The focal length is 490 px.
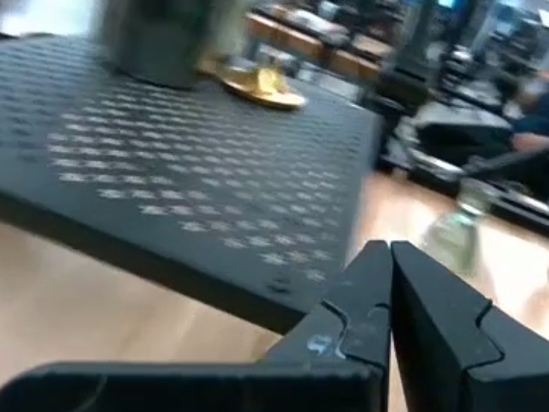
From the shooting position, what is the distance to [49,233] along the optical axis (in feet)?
0.59

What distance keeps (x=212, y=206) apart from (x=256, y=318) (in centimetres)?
5.4

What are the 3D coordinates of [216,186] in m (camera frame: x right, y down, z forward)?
(-0.024, -0.009, 0.221)

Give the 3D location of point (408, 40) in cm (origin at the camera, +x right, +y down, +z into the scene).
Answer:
(19.6, -24.3, 69.4)

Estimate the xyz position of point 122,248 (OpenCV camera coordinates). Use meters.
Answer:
(-0.050, 0.014, 0.175)

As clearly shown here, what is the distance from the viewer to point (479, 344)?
0.06 metres

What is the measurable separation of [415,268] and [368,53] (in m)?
1.57

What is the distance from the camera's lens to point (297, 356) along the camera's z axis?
6.1 centimetres

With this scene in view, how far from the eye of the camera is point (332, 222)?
0.736ft

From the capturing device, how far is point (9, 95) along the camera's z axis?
9.22 inches

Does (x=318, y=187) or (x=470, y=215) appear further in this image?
(x=470, y=215)

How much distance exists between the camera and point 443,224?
0.59 meters

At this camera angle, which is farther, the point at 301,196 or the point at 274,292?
the point at 301,196

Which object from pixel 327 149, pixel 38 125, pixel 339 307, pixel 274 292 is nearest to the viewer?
pixel 339 307

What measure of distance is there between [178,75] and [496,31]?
2.91m

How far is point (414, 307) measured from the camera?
0.08 metres

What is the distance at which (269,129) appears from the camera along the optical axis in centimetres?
30.2

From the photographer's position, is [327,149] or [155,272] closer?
[155,272]

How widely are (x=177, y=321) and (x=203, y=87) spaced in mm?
163

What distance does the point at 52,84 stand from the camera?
0.26m

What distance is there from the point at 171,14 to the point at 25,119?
0.410ft

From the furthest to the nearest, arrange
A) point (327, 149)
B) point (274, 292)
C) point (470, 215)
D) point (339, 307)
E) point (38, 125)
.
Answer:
point (470, 215), point (327, 149), point (38, 125), point (274, 292), point (339, 307)

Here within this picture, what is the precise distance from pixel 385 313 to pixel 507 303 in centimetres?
52.5
